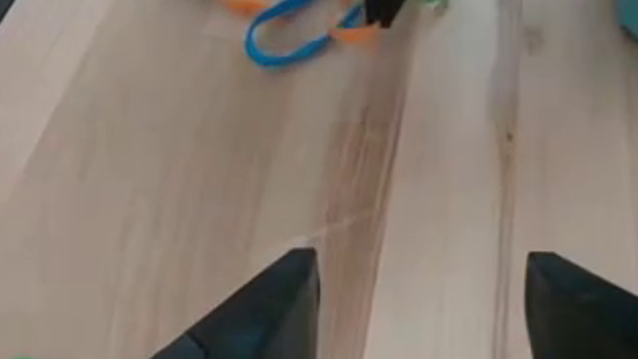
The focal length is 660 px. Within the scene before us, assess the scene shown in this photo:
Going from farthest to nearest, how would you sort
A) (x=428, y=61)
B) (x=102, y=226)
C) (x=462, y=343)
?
(x=428, y=61) > (x=102, y=226) > (x=462, y=343)

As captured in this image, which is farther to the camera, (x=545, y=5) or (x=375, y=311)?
(x=545, y=5)

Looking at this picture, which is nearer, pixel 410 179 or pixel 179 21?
pixel 410 179

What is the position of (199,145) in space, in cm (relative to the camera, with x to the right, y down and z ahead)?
(-4.7, -1.4, 26.3)

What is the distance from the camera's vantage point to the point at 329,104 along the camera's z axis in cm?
27.3

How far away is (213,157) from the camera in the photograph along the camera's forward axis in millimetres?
260

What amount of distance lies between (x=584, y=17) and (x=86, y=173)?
0.230m

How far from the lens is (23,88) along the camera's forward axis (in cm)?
27.9

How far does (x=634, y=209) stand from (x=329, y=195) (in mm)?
117

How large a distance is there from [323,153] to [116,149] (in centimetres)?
8.1

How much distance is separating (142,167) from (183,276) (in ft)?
0.164

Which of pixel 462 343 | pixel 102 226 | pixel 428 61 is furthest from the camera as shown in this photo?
pixel 428 61

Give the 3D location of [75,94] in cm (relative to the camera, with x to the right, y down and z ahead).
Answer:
(-9.9, -3.5, 27.7)

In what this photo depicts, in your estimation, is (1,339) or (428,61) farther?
(428,61)

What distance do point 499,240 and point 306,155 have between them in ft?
0.264

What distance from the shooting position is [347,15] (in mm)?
297

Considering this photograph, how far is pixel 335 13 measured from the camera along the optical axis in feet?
0.987

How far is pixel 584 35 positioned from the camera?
294mm

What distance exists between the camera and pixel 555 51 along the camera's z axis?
288mm

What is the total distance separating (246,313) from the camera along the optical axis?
8.0 cm

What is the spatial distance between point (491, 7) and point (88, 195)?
0.641ft

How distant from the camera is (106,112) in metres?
0.272

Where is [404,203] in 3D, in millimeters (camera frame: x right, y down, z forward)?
(32, 9, 248)
